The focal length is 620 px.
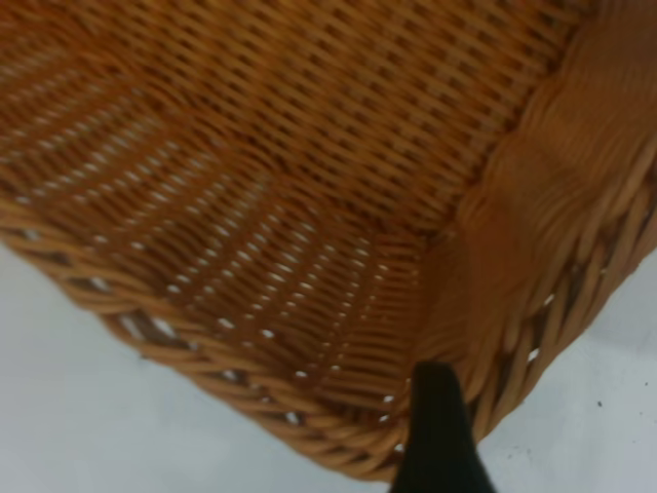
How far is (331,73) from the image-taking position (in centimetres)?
22.5

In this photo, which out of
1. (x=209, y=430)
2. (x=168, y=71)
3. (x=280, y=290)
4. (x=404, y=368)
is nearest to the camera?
(x=404, y=368)

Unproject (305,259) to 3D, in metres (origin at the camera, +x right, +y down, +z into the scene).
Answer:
(-0.006, 0.003, 0.215)

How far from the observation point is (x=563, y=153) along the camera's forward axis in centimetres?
17.2

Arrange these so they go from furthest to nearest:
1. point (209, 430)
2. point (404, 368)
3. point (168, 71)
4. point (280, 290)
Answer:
1. point (209, 430)
2. point (168, 71)
3. point (280, 290)
4. point (404, 368)

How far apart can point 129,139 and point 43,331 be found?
12.2cm

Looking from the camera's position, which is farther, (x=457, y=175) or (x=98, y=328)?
(x=98, y=328)

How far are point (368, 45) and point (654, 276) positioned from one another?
12.6cm

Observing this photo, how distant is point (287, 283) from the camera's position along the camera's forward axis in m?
0.20

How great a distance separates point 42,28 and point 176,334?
0.14 metres

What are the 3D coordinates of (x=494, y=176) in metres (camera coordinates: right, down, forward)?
(0.057, -0.025, 0.209)

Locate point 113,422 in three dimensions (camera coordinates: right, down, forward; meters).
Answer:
(-0.098, 0.080, 0.293)

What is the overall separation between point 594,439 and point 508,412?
112mm

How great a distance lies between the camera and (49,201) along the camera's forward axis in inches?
7.32

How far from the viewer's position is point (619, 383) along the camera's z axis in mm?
225

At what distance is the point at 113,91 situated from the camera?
0.23 metres

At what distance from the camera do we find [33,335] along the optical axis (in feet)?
0.97

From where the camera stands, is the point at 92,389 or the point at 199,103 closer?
the point at 199,103

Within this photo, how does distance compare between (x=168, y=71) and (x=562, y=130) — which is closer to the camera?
(x=562, y=130)

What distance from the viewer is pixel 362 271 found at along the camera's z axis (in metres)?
0.22

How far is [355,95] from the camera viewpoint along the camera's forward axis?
8.83 inches

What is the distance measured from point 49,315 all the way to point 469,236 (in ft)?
0.64

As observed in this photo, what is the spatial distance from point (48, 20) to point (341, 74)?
115 mm
